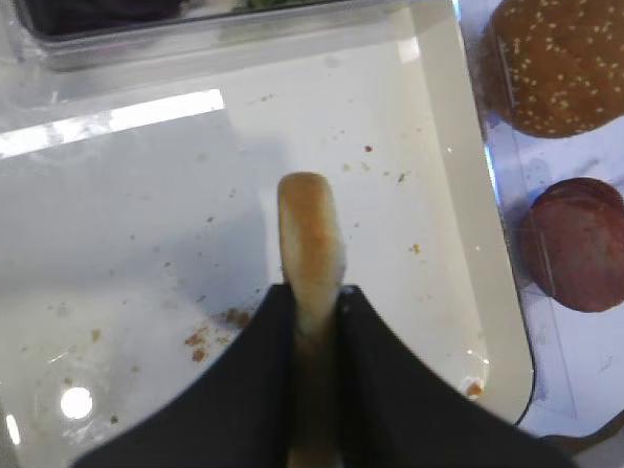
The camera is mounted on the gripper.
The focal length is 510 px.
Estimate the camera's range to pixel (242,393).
around 74 mm

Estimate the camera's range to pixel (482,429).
around 63 mm

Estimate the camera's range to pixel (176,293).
around 223 mm

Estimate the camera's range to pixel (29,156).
around 196 mm

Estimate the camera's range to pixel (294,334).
around 106 mm

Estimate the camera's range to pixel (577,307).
around 282 mm

